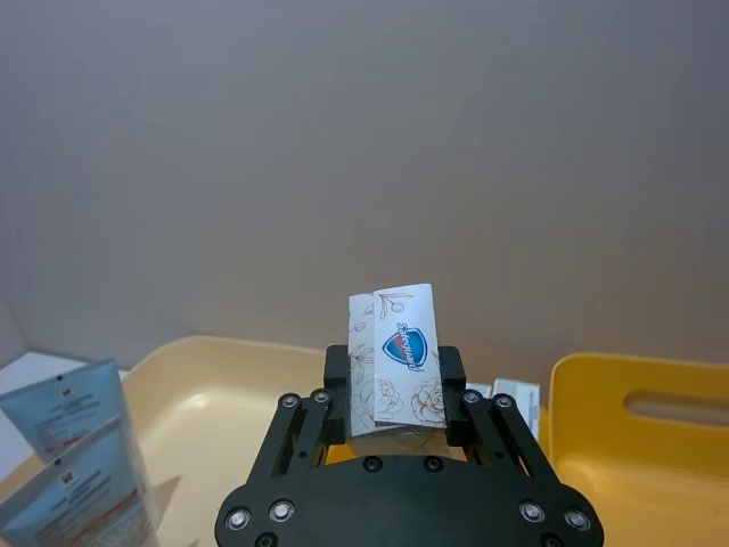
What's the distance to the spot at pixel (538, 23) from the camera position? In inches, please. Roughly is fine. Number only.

11

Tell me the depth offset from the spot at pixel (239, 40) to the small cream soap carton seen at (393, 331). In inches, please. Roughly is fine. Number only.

-7

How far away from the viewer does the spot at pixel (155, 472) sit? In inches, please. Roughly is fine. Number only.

18

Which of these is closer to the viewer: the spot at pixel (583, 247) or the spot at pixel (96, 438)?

spot at pixel (96, 438)

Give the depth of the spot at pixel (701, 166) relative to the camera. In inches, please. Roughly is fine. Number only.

11

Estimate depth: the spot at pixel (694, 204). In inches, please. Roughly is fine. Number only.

12

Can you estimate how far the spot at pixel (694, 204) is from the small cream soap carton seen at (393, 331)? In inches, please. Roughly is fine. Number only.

10

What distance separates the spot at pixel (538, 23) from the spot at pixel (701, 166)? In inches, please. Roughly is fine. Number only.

5

